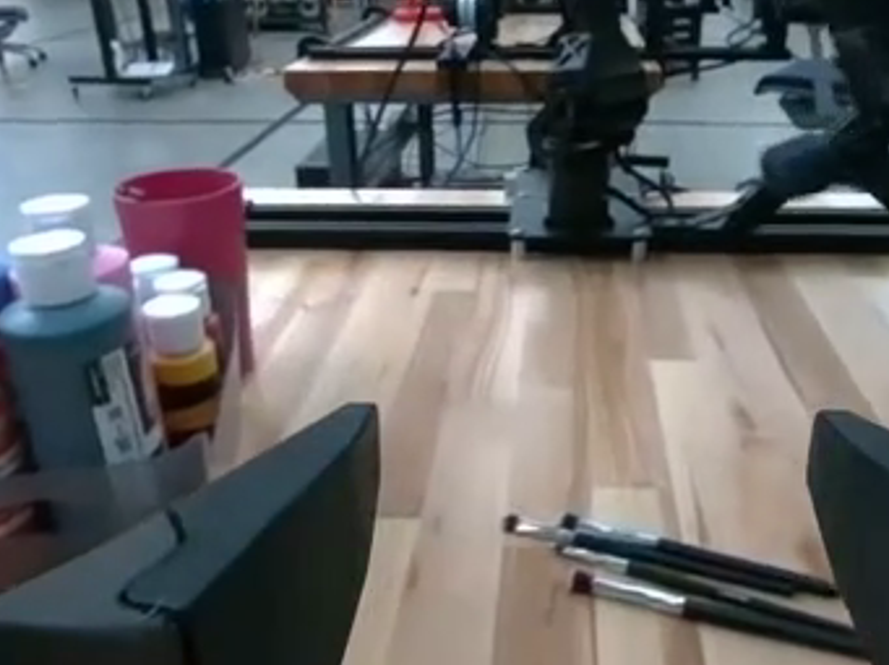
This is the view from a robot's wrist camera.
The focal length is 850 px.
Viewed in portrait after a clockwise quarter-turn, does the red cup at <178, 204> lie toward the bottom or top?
top

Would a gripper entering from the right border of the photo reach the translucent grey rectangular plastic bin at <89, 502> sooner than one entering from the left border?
no

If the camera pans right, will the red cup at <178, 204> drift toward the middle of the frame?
no

